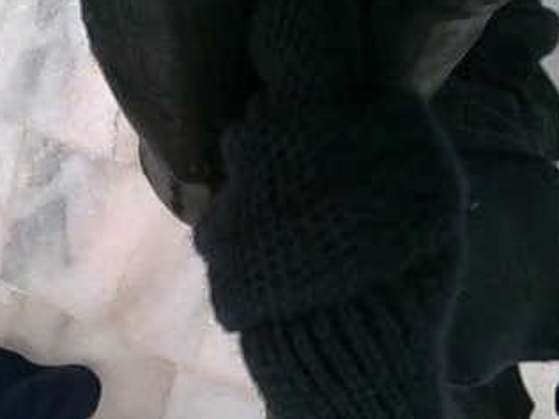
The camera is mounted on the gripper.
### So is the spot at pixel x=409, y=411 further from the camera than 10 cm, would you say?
No.

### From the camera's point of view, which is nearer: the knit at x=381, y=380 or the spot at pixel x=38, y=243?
Should be the knit at x=381, y=380.

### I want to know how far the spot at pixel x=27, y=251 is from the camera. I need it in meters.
The camera is 1.015 m from the spot at pixel x=27, y=251.

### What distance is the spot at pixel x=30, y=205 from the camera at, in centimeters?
The spot at pixel x=30, y=205 sits about 99.5 cm away.

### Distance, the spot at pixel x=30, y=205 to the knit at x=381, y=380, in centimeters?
Just about 100.5 cm.

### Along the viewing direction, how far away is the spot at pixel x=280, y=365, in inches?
The camera is 2.4 in from the spot at pixel x=280, y=365.

